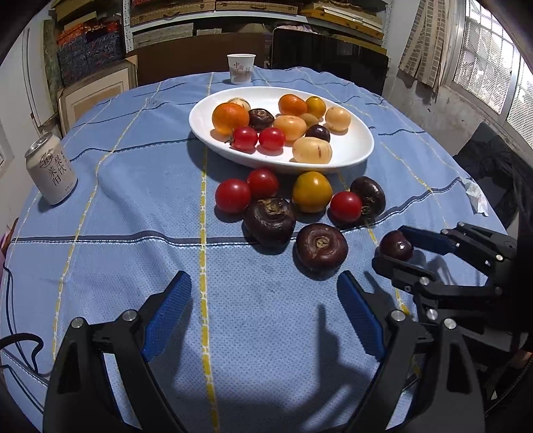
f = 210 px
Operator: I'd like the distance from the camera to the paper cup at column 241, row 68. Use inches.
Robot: 16.2
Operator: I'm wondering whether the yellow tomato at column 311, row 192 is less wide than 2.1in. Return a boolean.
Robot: true
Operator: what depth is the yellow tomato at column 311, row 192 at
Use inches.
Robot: 6.7
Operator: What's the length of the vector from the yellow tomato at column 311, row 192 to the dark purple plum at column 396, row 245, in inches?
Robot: 3.5
